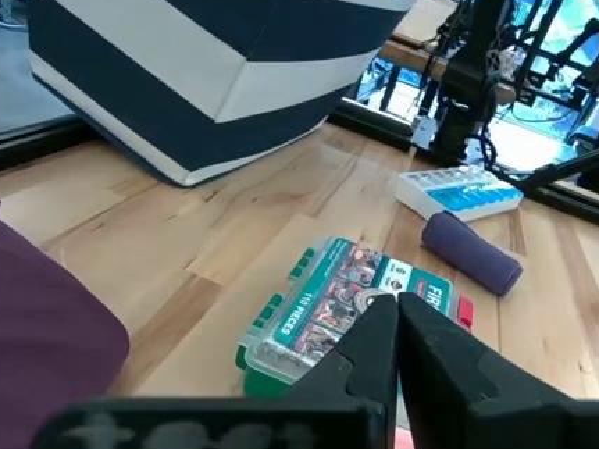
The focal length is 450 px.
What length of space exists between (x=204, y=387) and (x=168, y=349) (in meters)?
0.04

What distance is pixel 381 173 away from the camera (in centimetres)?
65.0

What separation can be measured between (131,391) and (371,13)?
0.39 metres

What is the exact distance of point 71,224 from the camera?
0.38 metres

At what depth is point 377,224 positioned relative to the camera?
1.682 feet

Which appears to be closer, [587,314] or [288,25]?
[288,25]

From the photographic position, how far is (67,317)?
231 mm

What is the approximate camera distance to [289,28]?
366 mm

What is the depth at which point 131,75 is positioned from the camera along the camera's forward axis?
1.389ft

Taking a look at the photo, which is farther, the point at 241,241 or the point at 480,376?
the point at 241,241

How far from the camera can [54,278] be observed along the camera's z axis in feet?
0.78

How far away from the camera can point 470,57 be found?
635mm

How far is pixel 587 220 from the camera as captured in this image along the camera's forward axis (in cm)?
70.3

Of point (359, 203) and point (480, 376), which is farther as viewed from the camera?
point (359, 203)

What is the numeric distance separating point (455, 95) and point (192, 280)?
505 mm

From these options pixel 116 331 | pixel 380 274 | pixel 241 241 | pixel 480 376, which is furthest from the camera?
pixel 241 241

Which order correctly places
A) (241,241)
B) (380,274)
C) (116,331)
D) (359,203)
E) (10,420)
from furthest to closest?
(359,203) → (241,241) → (380,274) → (116,331) → (10,420)

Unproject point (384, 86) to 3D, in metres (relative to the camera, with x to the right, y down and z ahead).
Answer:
(0.642, -1.032, 3.340)

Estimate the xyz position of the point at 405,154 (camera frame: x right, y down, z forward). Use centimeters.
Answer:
(18.0, -11.8, 74.9)

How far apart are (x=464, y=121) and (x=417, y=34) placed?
1.68 metres

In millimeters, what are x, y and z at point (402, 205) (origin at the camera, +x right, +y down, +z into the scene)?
(134, -25, 574)

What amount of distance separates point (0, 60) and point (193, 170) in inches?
129.04

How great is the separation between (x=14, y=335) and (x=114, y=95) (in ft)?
0.95
